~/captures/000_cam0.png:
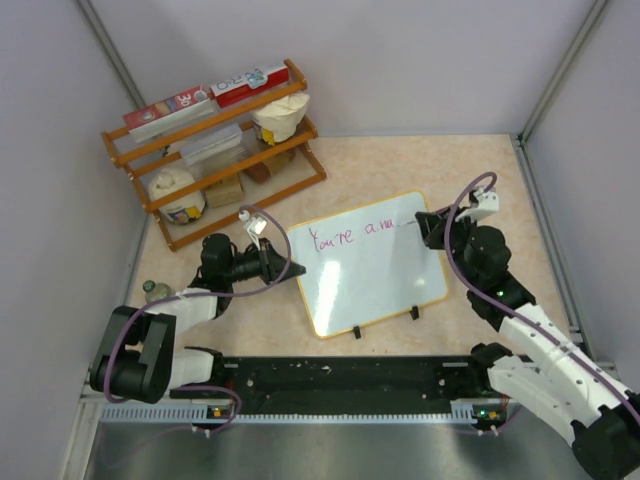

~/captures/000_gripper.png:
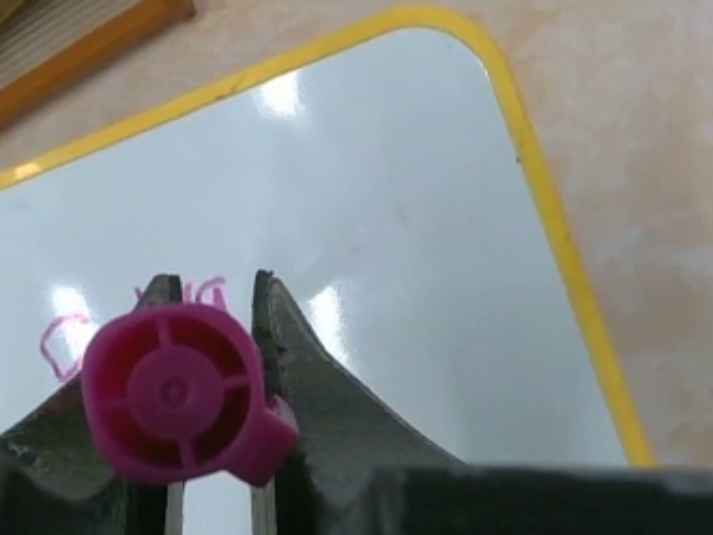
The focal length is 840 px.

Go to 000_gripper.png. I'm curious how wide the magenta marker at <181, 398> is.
My estimate is 0.7 inches.

